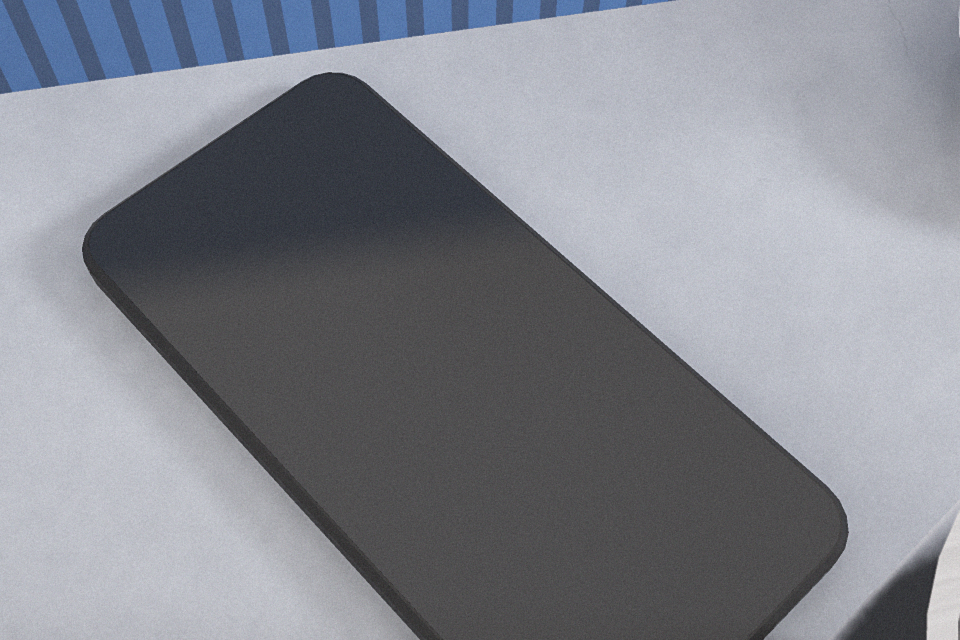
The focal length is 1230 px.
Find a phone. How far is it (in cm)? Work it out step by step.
Position in the image: (456, 389)
Edge pixels: (333, 543), (575, 266)
Size in pixels = √((575 − 333)² + (543 − 266)²) = 368 px
Actual size ≈ 7.6 cm
Depth = focal length × actual size / size in pixels = 1230 × 7.6 / 368 = 25.4 cm
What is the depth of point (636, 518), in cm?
22.9
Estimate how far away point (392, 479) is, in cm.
23.3
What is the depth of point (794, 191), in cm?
27.7
